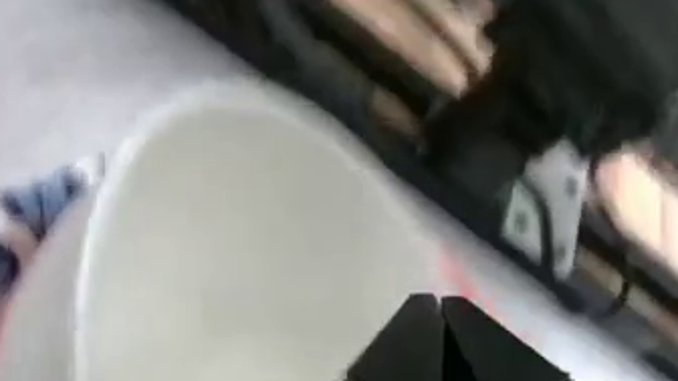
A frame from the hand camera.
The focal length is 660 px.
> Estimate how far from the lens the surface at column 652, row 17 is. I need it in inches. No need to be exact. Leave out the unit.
10
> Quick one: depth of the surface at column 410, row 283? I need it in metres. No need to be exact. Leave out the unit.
0.18
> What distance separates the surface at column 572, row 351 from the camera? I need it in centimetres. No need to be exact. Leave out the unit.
36
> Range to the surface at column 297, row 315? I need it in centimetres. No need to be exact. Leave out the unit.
17
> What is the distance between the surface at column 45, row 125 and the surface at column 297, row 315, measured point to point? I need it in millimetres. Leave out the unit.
155
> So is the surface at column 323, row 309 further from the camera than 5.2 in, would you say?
yes
